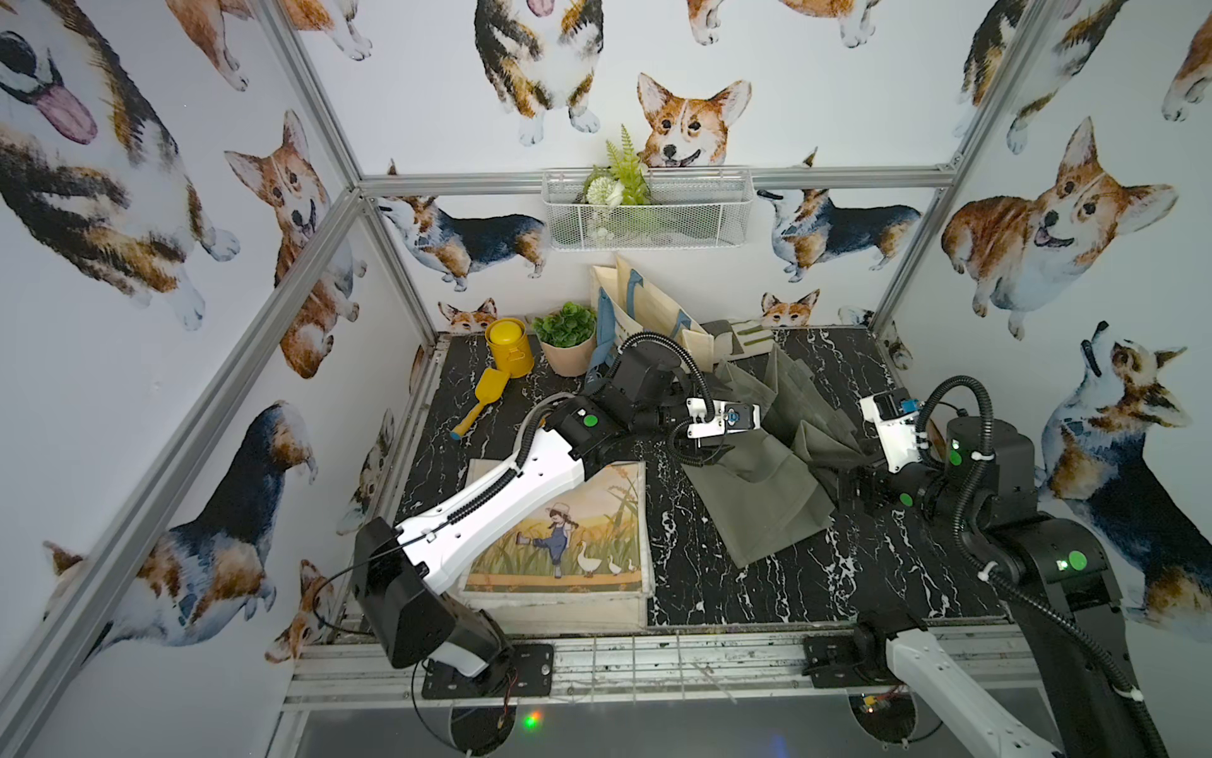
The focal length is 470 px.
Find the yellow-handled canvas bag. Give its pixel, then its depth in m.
(594, 543), 0.850 m
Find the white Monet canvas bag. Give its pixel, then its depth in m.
(627, 609), 0.798 m
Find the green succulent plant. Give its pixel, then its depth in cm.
(572, 324), 105.0 cm
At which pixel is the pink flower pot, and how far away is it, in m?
(560, 359), 1.077 m
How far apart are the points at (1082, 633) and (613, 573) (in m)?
0.608
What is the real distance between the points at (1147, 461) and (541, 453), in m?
0.798
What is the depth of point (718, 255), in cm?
111.0
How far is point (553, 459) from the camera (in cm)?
48.6
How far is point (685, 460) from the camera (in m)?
0.658
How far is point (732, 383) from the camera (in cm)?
76.1
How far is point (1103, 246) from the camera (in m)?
0.688
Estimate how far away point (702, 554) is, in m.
0.873
